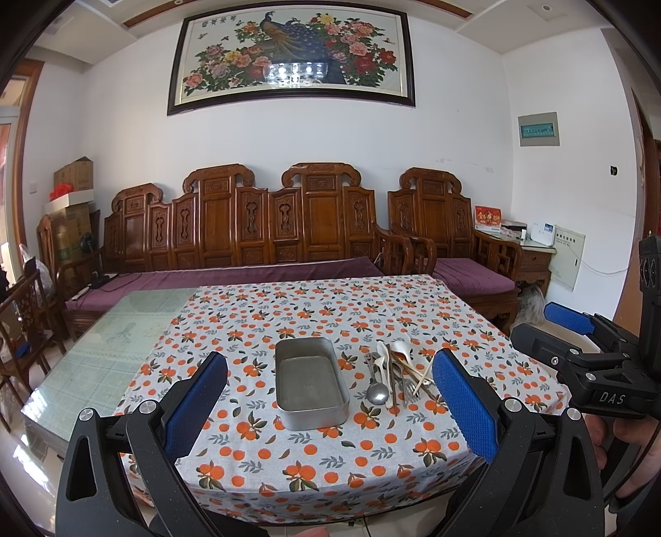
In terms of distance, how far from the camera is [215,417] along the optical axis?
15.21 inches

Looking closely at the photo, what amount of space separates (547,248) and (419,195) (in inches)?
42.47

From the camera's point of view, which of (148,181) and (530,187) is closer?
(148,181)

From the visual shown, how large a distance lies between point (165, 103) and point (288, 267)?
5.266 feet

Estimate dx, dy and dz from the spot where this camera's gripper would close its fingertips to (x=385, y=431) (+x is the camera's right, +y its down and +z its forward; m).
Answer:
(0.095, 0.221, 0.242)

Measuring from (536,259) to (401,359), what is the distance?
1598mm

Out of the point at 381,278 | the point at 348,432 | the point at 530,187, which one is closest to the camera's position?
the point at 348,432

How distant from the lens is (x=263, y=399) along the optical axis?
0.442 metres

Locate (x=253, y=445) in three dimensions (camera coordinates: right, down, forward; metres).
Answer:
(-0.125, 0.269, 0.339)

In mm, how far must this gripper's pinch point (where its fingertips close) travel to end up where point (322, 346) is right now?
446

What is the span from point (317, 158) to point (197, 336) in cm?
138.9

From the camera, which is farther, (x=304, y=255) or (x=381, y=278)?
(x=304, y=255)

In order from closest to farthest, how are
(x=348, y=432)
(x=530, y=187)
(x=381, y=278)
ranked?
(x=348, y=432)
(x=381, y=278)
(x=530, y=187)

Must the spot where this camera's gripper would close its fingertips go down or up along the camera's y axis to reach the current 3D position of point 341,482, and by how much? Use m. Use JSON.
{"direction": "down", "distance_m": 0.256}

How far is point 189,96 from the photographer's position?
1249 mm

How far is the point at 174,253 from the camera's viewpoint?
4.982 ft

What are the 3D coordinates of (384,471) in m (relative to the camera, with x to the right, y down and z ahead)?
(0.081, 0.286, 0.296)

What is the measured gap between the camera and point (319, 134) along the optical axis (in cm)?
151.5

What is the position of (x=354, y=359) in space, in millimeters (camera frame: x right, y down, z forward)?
(55, 181, 563)

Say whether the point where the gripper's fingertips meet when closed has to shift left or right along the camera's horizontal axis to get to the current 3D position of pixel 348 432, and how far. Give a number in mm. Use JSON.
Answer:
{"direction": "right", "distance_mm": 30}

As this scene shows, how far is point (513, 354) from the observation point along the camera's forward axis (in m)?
0.524

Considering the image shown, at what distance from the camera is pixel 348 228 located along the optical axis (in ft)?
5.396

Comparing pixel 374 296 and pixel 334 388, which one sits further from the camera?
pixel 374 296

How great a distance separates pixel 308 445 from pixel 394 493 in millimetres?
188

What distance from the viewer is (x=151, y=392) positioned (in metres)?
0.412

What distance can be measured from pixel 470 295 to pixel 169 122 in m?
2.268

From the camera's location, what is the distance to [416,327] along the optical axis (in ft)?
2.247
